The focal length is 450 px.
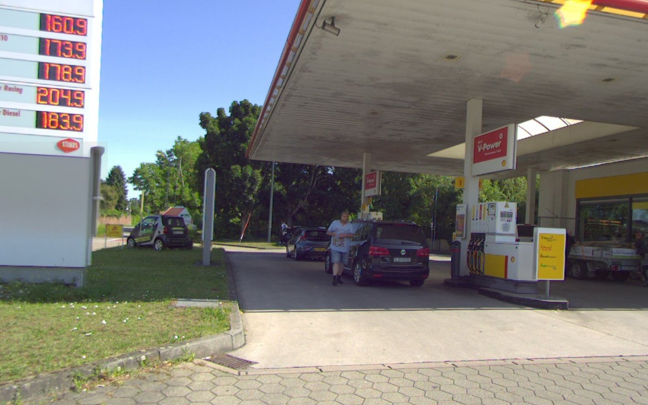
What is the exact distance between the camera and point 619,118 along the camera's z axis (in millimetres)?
13678

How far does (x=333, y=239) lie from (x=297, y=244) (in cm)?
754

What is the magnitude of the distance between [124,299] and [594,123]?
1587 cm

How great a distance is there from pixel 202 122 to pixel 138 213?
72.3 ft

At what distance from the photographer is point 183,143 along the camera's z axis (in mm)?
56656

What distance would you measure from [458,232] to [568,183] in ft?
43.0

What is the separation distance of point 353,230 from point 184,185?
4513cm

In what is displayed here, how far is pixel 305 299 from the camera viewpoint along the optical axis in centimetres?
837

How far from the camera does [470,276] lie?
1124cm

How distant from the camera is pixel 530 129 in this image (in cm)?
1912

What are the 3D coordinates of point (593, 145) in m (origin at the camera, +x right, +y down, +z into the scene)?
(10.44, -2.11, 17.77)

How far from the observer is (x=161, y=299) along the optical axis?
22.4 ft

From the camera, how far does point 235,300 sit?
7886 millimetres

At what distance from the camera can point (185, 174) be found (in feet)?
186

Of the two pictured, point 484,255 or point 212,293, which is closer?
point 212,293

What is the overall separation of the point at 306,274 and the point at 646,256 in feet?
34.2

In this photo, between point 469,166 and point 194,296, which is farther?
point 469,166

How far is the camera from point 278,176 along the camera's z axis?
43518mm

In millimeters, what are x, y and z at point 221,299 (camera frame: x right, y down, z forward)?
(-1650, 1500, 7224)

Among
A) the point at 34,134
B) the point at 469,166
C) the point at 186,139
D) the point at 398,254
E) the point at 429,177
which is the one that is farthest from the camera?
the point at 186,139

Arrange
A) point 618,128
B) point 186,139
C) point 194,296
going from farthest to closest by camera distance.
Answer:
point 186,139, point 618,128, point 194,296

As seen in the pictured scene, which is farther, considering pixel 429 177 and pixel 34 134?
pixel 429 177

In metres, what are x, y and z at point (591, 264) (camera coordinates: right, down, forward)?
(8.66, 1.92, 14.69)
